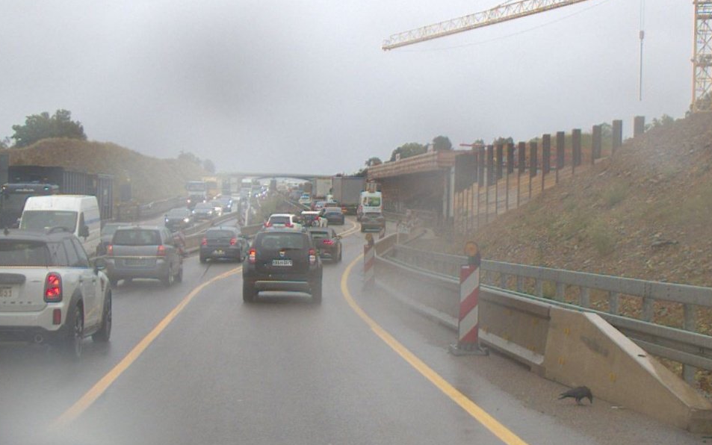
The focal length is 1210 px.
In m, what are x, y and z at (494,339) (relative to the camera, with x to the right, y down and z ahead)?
(1.91, 1.53, 16.67)

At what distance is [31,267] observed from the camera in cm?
1390

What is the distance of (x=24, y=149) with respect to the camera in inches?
540

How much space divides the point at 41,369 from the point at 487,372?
6158 millimetres

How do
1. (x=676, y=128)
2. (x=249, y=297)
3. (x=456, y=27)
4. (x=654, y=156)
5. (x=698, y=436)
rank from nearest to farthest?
1. (x=698, y=436)
2. (x=456, y=27)
3. (x=249, y=297)
4. (x=654, y=156)
5. (x=676, y=128)

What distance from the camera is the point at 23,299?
13694mm

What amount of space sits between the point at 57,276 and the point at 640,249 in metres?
17.5

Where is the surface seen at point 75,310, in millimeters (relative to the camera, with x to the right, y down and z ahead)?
(-3264, 982, 13846)

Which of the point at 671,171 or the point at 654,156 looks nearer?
the point at 671,171

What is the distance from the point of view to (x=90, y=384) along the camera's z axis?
44.9ft

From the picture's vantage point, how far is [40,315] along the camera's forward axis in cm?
1365

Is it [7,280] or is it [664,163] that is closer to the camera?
[7,280]

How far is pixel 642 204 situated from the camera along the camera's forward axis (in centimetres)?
3304

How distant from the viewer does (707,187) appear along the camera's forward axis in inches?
1193

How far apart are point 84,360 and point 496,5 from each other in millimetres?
7174

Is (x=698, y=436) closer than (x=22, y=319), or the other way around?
(x=698, y=436)

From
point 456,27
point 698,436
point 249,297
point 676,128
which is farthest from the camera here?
point 676,128

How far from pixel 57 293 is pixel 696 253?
1528cm

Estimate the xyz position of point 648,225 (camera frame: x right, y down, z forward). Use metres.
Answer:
(7.28, 0.08, 30.52)

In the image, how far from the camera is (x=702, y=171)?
32.4 meters

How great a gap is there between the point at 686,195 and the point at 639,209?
71.6 inches

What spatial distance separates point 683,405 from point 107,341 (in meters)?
6.62

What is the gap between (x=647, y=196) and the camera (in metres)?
33.5
